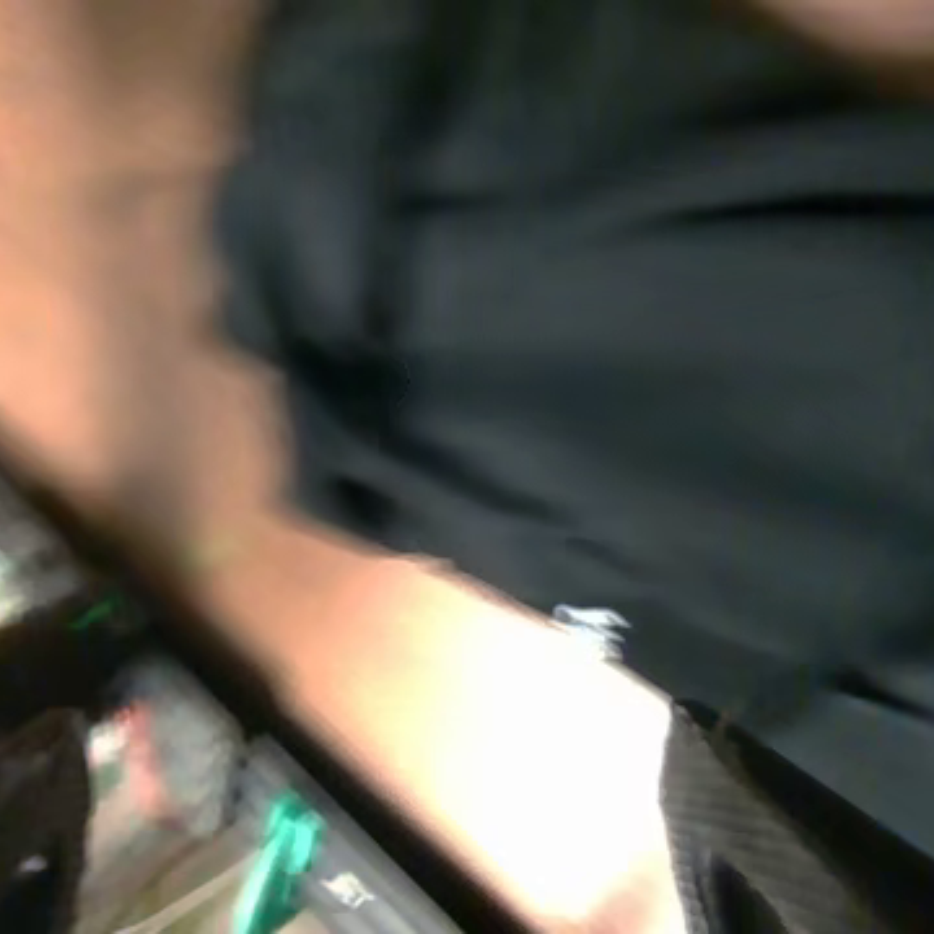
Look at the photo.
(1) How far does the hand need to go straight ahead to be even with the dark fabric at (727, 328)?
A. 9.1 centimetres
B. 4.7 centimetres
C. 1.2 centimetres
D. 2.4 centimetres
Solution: A
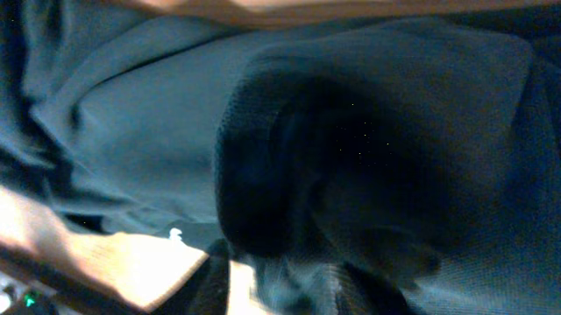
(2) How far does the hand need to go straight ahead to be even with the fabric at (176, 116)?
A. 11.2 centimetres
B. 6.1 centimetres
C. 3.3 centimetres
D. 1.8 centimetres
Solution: B
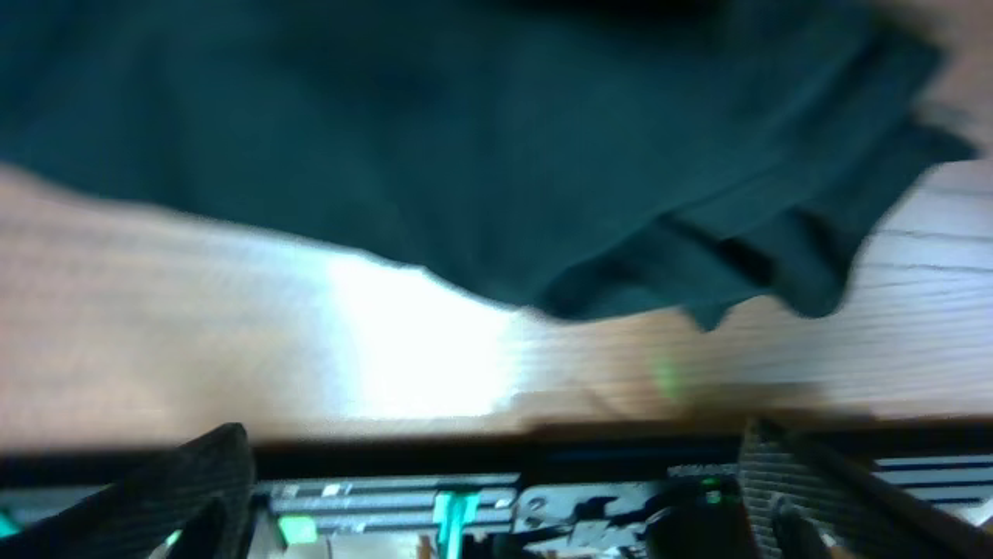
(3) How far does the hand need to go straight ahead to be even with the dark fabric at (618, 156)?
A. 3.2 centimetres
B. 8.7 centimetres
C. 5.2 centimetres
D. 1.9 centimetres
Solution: B
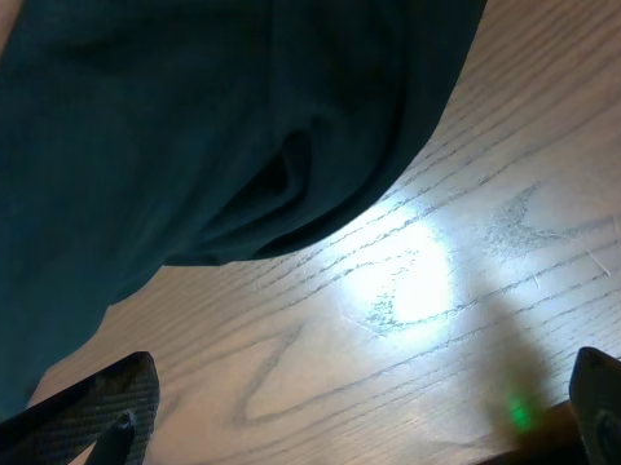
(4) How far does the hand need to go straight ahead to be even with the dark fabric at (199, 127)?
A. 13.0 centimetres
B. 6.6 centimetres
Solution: A
